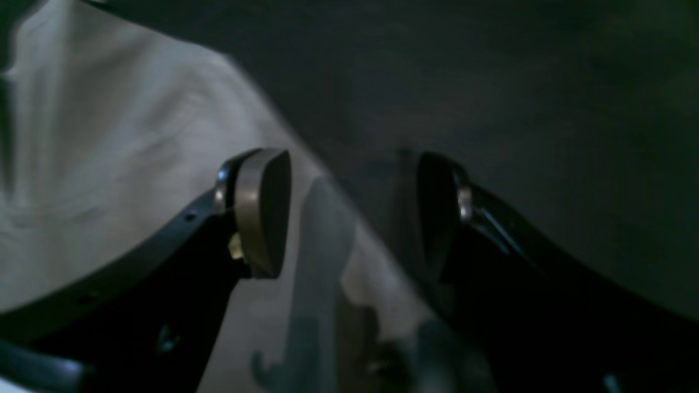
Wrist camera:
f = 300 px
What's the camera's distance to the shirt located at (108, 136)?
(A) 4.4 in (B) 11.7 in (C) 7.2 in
C
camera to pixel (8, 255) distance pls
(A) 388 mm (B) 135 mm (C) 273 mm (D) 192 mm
D
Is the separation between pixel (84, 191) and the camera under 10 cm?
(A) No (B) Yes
A
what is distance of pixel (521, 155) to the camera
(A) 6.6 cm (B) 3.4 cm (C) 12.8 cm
C
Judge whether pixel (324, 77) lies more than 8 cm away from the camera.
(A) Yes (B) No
A
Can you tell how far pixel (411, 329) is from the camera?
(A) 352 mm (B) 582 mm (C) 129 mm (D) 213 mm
C
